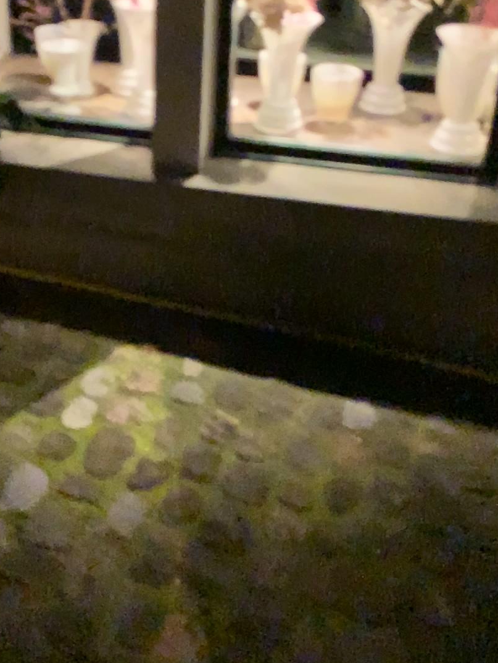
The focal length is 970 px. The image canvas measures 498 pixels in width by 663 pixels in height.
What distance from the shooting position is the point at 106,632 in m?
1.62

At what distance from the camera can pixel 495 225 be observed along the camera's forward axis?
218cm

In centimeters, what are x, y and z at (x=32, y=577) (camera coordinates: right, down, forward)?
(-38, 42, 170)

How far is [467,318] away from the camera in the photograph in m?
2.33

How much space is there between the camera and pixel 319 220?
2252 millimetres

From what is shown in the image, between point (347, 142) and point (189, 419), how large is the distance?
2.77 ft

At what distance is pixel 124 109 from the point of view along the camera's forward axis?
2848 millimetres

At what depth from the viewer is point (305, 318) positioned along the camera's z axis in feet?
7.92

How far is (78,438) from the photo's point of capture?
6.58 feet

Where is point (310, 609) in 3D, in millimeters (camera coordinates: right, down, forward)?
(104, 478, 1726)

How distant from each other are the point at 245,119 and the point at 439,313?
2.19ft

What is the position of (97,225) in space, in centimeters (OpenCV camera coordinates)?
(-38, -26, 239)

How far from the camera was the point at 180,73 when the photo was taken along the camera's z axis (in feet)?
7.24

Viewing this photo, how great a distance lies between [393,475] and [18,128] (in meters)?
1.12

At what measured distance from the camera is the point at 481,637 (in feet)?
5.66

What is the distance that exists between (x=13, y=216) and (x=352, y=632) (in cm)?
133
